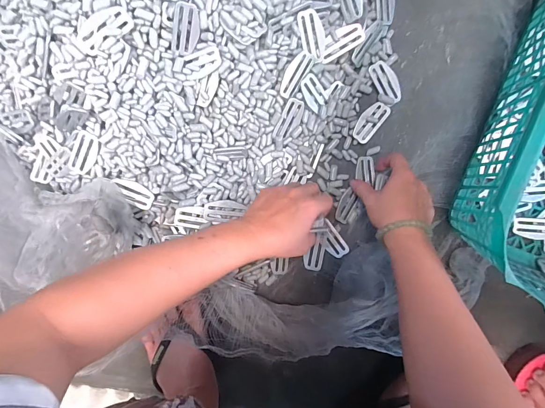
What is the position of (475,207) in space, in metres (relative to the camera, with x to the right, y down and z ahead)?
(0.231, 0.004, 0.372)

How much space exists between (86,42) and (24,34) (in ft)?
0.29

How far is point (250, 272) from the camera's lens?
18.44 inches

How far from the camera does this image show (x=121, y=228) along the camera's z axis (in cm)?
39.5

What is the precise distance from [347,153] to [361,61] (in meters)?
0.12

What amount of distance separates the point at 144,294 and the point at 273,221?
0.15 meters

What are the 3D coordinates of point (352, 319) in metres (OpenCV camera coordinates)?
(0.101, 0.147, 0.416)

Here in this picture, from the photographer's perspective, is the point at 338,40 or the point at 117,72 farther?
the point at 338,40

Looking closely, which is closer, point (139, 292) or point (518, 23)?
point (139, 292)

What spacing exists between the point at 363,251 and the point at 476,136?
0.21 m

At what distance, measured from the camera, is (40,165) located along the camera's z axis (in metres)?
0.45

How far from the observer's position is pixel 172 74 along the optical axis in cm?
38.6

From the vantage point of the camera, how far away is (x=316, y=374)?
0.51 meters

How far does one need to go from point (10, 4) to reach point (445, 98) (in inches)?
20.88

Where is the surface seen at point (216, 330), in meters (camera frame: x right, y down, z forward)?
(-0.077, 0.174, 0.453)

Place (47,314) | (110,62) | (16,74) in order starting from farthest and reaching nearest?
(16,74)
(110,62)
(47,314)

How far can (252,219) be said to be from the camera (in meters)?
0.36

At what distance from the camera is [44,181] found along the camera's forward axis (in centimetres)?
45.2

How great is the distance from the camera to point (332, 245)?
462mm

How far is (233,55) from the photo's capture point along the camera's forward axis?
385 millimetres

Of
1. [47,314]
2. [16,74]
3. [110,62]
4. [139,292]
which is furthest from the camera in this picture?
[16,74]

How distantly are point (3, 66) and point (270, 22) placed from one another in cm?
34.1
